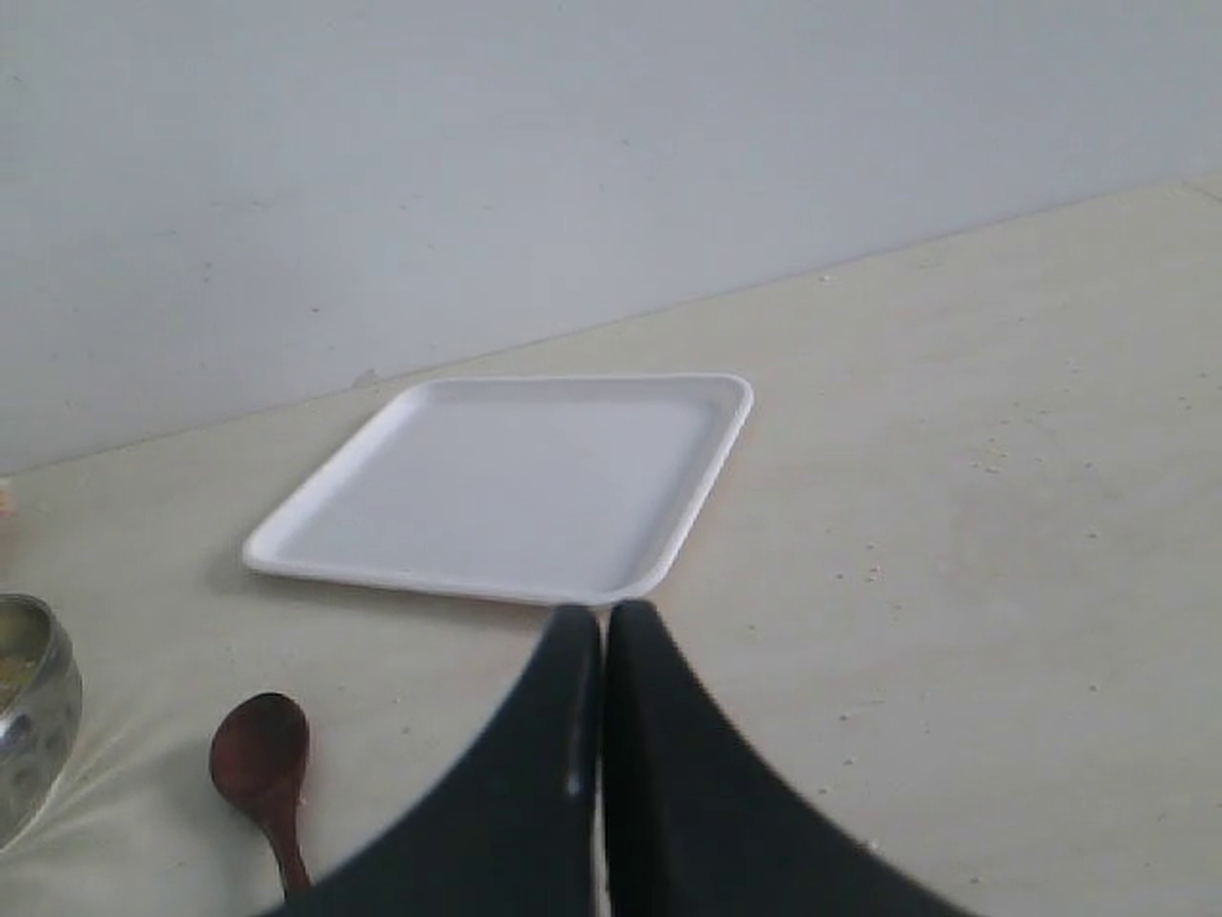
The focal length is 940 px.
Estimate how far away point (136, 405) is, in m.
0.717
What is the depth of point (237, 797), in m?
0.374
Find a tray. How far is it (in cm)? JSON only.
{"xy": [545, 488], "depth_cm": 52.4}
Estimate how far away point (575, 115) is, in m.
0.614
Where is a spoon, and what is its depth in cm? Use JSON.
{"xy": [260, 744], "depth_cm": 39.2}
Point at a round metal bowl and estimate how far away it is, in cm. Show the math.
Position in the image: (41, 679)
Edges: (41, 602), (41, 805)
Size in pixels = 805 − 602 = 203 px
Actual size ≈ 8.7 cm
Distance from the camera = focal length × actual size ÷ size in pixels = 940 × 8.7 ÷ 203 = 40.3 cm
